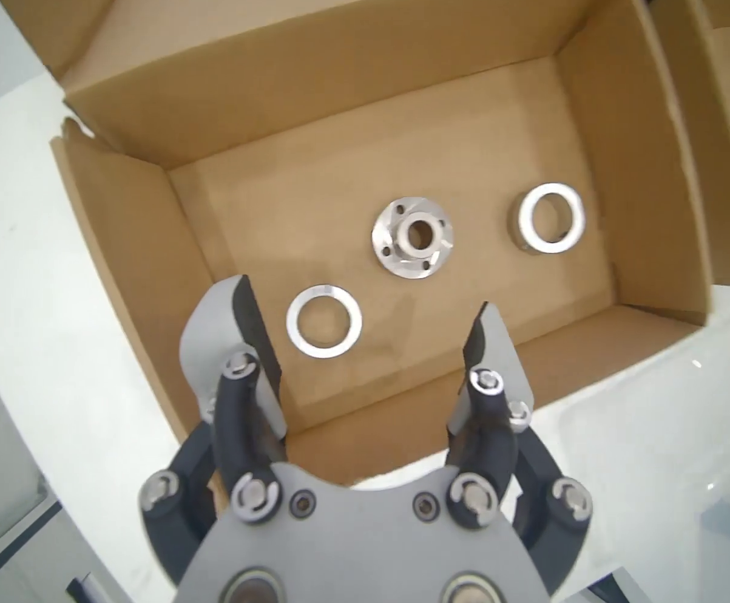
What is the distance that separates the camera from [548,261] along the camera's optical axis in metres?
0.220

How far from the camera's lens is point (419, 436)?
0.173m

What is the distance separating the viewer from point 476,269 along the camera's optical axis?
0.706 ft

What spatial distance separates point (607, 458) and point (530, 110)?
0.999 ft

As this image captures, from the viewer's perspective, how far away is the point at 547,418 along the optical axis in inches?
9.36

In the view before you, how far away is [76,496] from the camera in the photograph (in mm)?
199

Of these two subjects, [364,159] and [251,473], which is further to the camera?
[364,159]

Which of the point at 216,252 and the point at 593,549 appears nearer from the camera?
the point at 216,252

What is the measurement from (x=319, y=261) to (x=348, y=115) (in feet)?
0.338

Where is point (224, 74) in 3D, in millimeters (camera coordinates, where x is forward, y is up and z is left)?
(145, 118, 74)

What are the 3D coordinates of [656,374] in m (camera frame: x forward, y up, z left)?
(0.246, -0.066, -0.264)

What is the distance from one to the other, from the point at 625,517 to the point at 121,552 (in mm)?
459

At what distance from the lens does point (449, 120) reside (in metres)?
0.204

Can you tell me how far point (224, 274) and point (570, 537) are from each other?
0.209 meters

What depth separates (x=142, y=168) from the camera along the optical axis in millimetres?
163

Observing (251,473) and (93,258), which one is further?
(93,258)

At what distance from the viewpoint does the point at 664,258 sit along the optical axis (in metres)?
0.185

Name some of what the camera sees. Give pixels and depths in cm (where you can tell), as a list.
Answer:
- flanged hub (413, 238): 20.2 cm
- thicker ring (552, 217)
- flat metal ring (324, 321)
